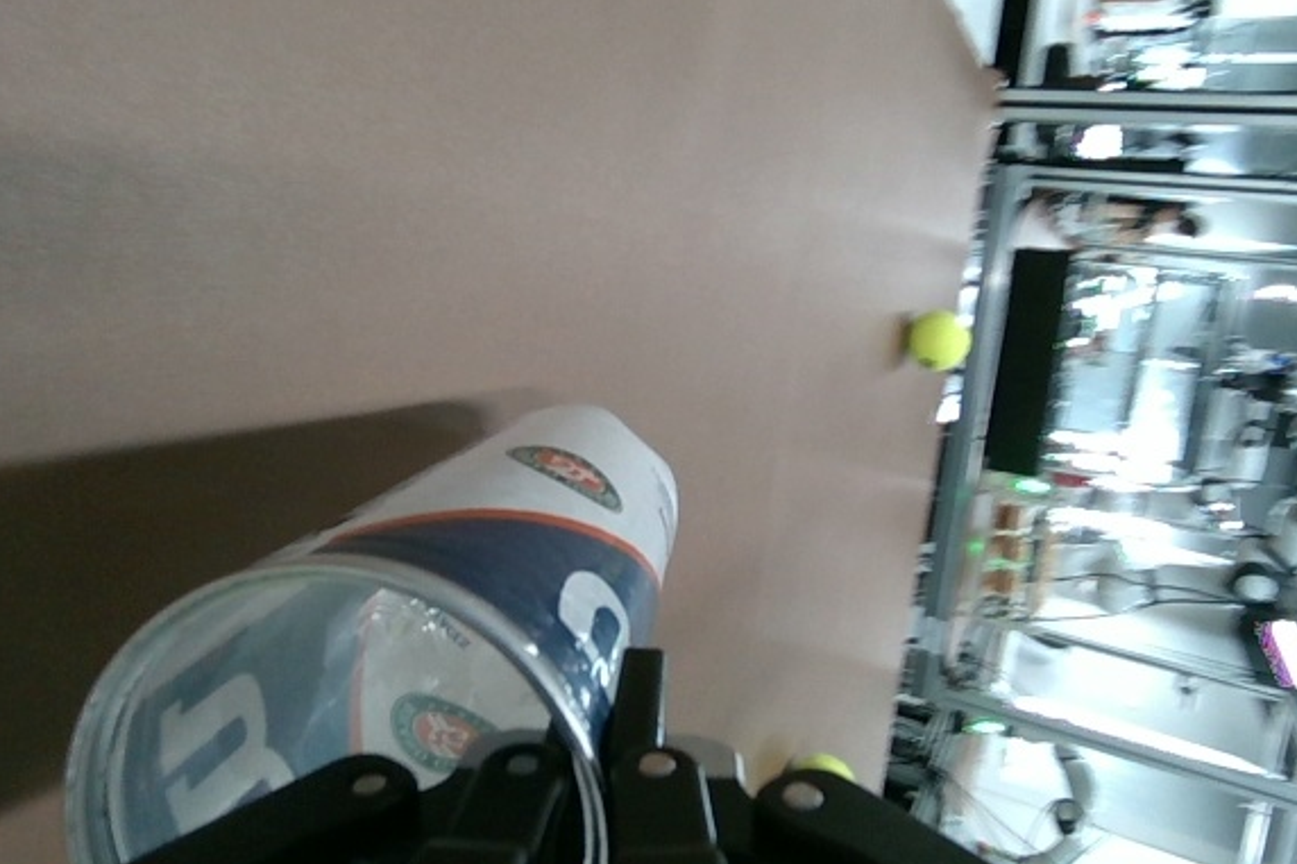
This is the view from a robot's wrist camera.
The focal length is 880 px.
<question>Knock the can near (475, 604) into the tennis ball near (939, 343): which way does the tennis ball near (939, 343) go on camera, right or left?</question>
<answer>right</answer>
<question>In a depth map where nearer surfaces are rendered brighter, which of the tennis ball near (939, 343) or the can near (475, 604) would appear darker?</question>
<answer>the tennis ball</answer>
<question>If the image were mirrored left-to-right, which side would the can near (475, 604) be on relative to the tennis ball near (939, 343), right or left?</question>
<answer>right</answer>
